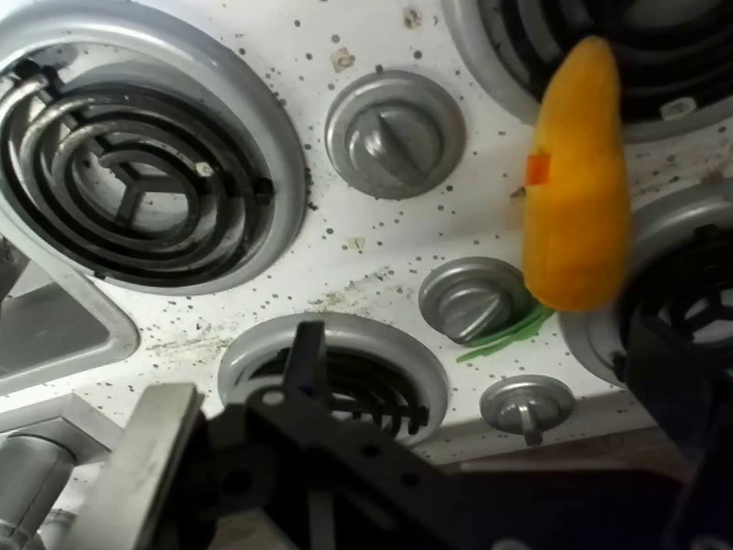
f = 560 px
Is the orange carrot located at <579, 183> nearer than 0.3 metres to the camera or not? yes
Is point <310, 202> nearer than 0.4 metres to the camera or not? yes
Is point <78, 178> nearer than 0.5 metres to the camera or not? yes
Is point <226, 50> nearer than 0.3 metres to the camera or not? yes
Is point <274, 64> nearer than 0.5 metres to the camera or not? yes
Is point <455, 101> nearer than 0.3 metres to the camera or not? yes
